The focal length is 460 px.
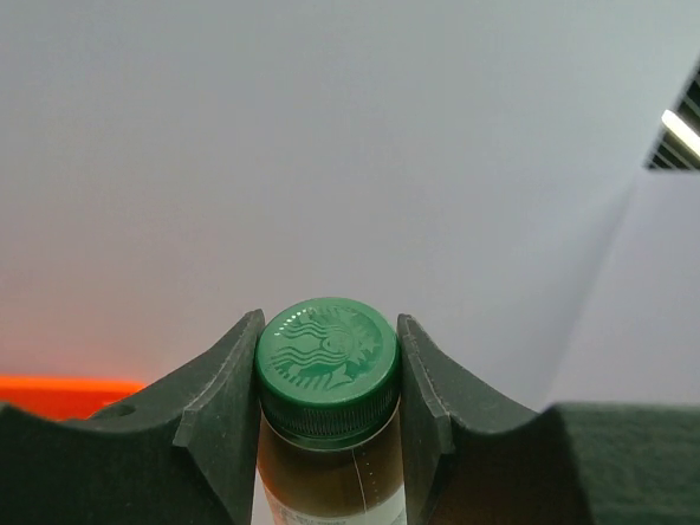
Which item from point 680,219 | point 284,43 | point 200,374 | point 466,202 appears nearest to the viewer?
point 200,374

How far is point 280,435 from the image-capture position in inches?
4.66

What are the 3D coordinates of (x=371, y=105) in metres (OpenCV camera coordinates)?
(0.028, -0.198, 0.588)

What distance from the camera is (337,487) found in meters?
0.12

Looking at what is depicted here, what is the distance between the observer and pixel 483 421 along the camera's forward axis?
6.5 cm

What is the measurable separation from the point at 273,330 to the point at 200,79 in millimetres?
453

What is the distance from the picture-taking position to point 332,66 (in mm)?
555

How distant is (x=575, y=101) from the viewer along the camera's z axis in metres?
0.74

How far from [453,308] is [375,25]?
426 mm

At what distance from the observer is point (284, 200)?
572 mm

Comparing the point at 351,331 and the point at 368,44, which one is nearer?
the point at 351,331

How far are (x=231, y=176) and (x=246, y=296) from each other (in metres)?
0.15

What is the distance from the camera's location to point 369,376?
112 mm

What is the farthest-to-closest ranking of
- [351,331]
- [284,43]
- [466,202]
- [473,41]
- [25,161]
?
[466,202] > [473,41] > [284,43] > [25,161] > [351,331]

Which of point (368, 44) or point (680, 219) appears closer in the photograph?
point (368, 44)

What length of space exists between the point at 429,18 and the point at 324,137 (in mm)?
208

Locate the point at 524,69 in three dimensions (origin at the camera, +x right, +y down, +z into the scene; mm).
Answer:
(256, -284, 675)

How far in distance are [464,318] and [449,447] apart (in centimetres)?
72.1

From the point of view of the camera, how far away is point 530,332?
85.1 centimetres

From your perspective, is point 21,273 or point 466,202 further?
point 466,202

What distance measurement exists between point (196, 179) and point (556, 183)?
57.7 cm

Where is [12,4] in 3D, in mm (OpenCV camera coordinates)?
(-301, -230, 414)

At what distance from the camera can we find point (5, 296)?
0.47 m
